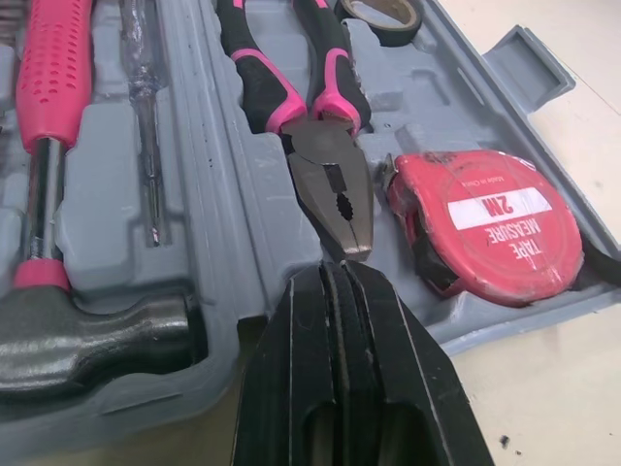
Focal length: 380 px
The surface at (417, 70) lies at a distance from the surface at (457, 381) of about sixteen centimetres.
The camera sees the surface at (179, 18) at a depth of fifteen centimetres.
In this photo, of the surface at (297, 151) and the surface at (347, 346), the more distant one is the surface at (297, 151).
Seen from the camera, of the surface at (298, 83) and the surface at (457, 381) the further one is the surface at (298, 83).
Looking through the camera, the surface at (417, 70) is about eighteen centimetres away.
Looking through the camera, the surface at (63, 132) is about twelve centimetres away.
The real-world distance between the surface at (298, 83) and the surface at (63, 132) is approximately nine centimetres.
